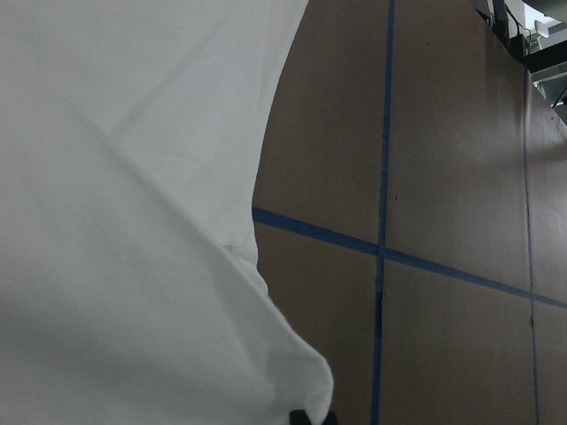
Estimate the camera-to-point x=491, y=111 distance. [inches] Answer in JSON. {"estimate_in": 24.1}
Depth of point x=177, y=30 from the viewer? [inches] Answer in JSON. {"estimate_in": 9.9}
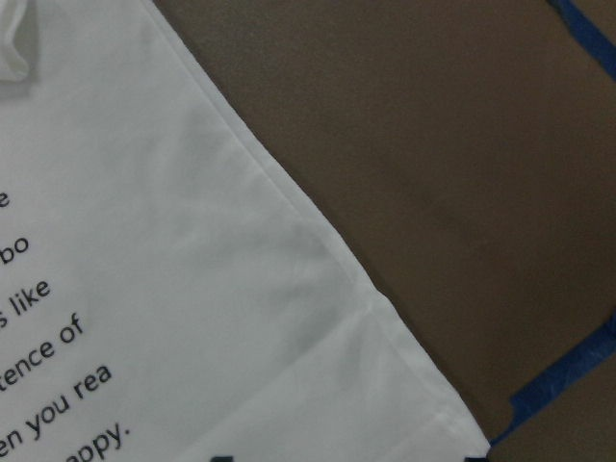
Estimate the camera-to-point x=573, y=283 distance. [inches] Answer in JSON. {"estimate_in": 6.7}
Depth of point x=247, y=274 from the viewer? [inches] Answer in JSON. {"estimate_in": 7.1}
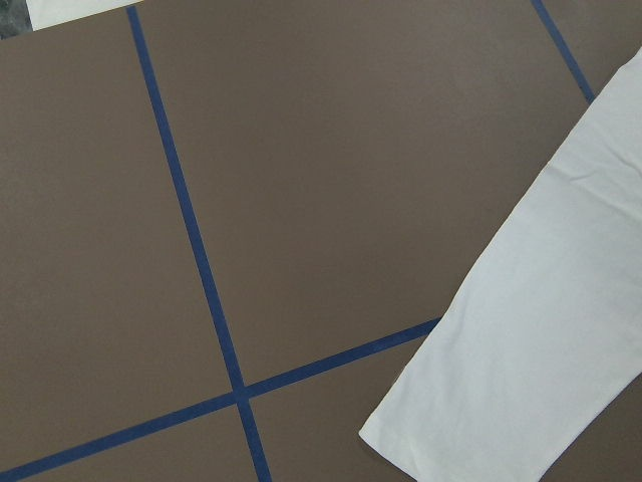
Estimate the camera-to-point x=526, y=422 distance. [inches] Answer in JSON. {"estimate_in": 14.8}
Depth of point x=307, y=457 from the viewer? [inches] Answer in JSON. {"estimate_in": 14.4}
